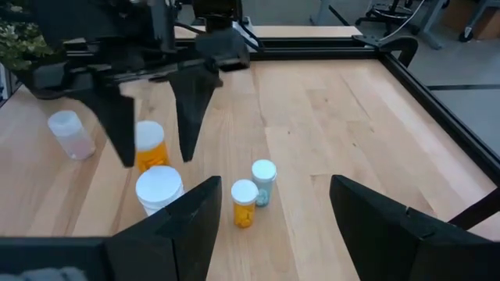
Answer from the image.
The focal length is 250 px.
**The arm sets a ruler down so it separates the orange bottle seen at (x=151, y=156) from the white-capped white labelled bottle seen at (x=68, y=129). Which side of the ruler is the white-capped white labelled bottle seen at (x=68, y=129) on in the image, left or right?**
left

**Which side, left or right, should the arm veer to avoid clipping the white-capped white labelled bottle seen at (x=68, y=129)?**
right

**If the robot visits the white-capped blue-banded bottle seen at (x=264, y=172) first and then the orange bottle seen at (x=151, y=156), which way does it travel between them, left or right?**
left

